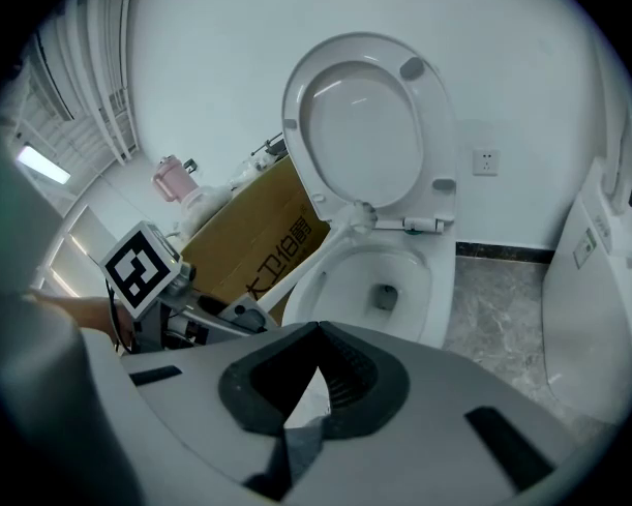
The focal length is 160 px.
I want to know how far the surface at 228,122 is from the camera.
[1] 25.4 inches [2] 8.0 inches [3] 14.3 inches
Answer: 1
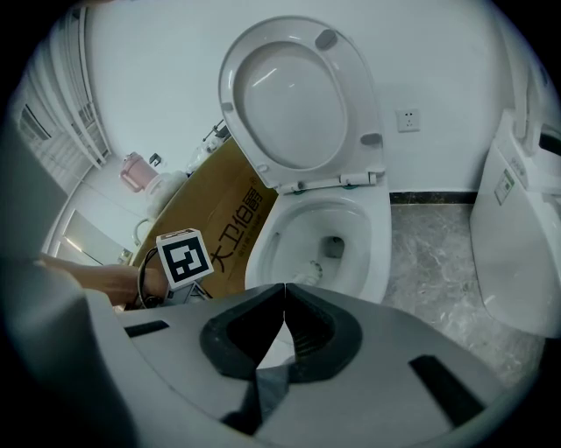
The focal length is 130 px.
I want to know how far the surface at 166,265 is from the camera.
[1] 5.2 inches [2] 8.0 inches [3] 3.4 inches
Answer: 1
